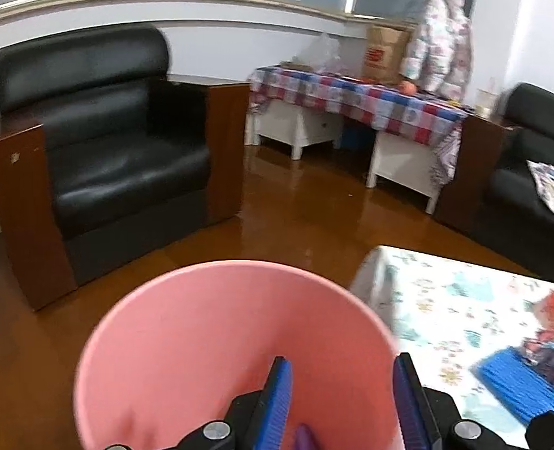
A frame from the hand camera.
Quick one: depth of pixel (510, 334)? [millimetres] 282mm
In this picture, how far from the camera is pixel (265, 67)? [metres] 2.073m
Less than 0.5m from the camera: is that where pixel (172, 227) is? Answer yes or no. no
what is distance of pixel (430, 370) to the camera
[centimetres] 24.7cm
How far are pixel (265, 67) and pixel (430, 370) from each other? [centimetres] 215.7cm
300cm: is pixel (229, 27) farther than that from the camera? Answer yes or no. no
